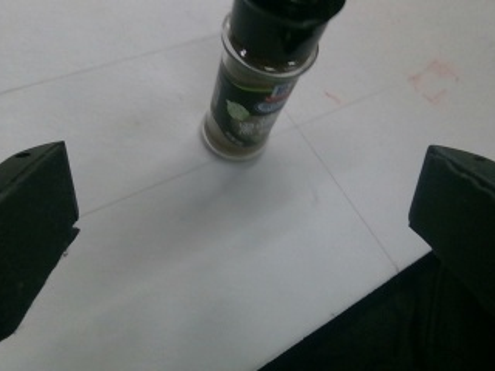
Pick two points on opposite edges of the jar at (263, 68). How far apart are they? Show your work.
Real span ≈ 3.6 cm
Edges: (223, 48), (295, 85)
Span in the image = √((295 - 223)² + (85 - 48)²) = 81 px
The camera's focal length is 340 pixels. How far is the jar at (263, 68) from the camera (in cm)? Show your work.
Depth = focal length × real span / span in the image = 340 × 3.6 / 81 = 15.1 cm
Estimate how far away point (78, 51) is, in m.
0.215
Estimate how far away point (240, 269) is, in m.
0.174
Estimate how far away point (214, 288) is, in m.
0.168
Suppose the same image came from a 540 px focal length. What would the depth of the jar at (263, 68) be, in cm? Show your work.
Depth = focal length × real span / span in the image = 540 × 3.6 / 81 = 24.0 cm
